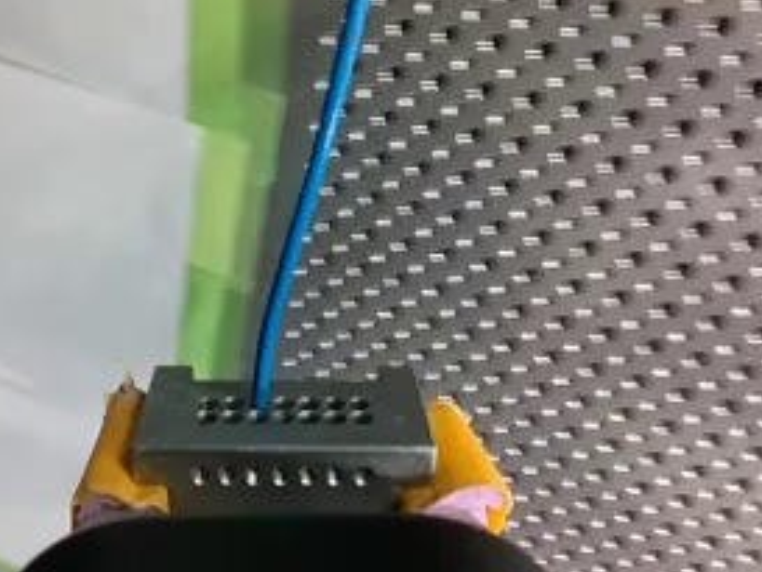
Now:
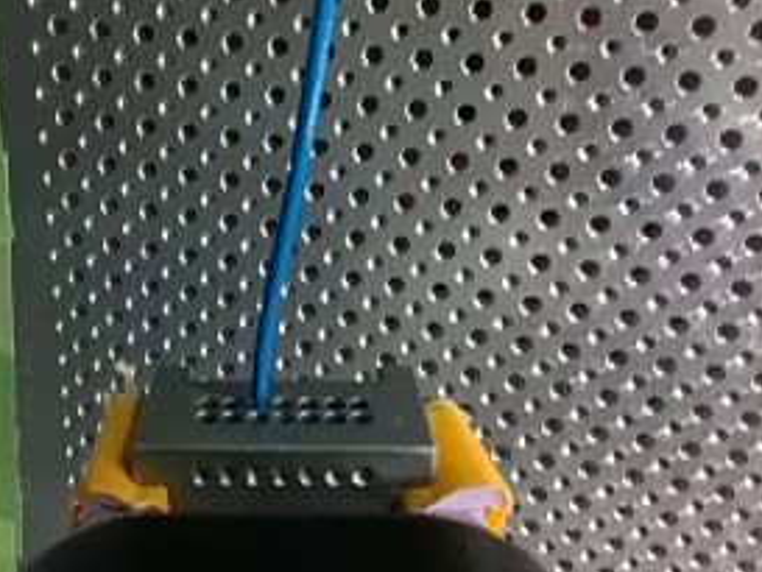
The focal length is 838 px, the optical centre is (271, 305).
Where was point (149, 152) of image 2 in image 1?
[434, 112]
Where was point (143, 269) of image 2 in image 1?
[402, 228]
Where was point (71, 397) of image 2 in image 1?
[300, 342]
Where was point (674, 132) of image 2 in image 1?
out of view
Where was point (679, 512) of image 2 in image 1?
out of view
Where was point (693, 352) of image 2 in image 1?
out of view
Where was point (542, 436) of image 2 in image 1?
out of view
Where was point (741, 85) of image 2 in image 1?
out of view
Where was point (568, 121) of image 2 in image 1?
out of view
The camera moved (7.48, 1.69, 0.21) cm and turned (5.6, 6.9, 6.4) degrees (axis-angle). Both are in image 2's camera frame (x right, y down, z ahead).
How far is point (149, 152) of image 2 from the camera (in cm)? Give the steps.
Same point in image 1: (434, 112)
Lens distortion: small
Corrected for the turn = (434, 112) rotated by (-5.6, -6.9, -6.4) degrees = (312, 188)
Shift in x = 312 - 149 = 163 px
Pixels from centre = 312 - 271 = 41 px
Depth = (focal length * move right - pixels from centre * move ahead) / shift = (838 * 7.48 - 41 * 0.21) / 163 = (6268.24 - 8.61) / 163 = 6259.63 / 163 = 38.4 cm
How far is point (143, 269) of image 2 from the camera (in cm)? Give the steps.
Same point in image 1: (402, 228)
Lens distortion: small
Corrected for the turn = (402, 228) rotated by (-5.6, -6.9, -6.4) degrees = (295, 302)
Shift in x = 295 - 143 = 152 px
Pixels from centre = 295 - 271 = 24 px
Depth = (focal length * move right - pixels from centre * move ahead) / shift = (838 * 7.48 - 24 * 0.21) / 152 = (6268.24 - 5.04) / 152 = 6263.2 / 152 = 41.2 cm
